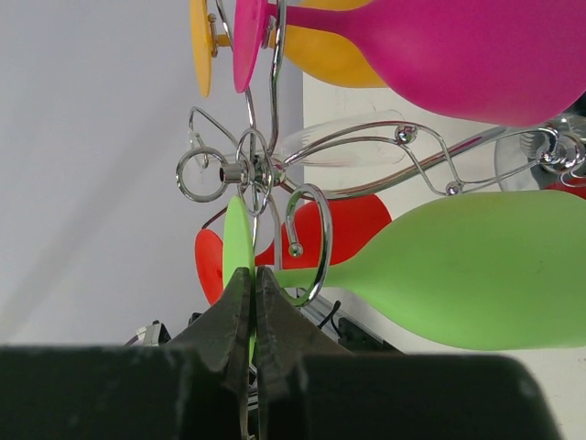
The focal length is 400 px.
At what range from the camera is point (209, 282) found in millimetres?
332

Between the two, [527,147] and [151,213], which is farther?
[151,213]

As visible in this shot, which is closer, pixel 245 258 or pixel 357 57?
pixel 245 258

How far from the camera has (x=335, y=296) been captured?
0.832 m

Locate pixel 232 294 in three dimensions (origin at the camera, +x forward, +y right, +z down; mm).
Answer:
(107, -17, 20)

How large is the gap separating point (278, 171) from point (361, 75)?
0.102m

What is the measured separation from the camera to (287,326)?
0.087 m

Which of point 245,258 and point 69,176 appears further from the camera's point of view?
point 69,176

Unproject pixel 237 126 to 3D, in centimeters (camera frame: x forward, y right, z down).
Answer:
(87.7, -12.5, -20.7)

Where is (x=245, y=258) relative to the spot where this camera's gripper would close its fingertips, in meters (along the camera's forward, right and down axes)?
(-0.006, -0.003, -0.005)

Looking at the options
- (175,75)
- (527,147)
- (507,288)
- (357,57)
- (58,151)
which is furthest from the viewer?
(175,75)

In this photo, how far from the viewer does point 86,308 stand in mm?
806

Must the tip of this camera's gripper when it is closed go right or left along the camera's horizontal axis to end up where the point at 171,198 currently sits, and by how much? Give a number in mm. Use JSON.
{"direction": "left", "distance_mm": 249}

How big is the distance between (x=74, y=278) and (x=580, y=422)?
0.831 meters

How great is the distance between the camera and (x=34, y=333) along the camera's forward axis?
30.44 inches

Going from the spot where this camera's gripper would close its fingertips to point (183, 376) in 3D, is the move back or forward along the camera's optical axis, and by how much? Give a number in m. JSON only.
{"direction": "back", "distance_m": 0.118}

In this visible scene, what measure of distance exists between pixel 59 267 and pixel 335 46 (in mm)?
741

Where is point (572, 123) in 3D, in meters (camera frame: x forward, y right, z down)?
(0.369, 0.246, -0.085)

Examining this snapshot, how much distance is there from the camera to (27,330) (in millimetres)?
767

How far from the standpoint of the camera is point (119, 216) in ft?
2.626

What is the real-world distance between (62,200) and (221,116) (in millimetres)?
370

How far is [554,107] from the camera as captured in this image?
21.2 centimetres

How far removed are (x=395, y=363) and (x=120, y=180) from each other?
845 mm

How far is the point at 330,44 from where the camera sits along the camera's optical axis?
27.7cm

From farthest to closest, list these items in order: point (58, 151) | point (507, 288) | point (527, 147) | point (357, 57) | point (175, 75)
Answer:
point (175, 75) → point (58, 151) → point (527, 147) → point (357, 57) → point (507, 288)

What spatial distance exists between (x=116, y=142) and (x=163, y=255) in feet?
0.844

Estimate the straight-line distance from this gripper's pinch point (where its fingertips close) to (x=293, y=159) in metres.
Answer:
0.124
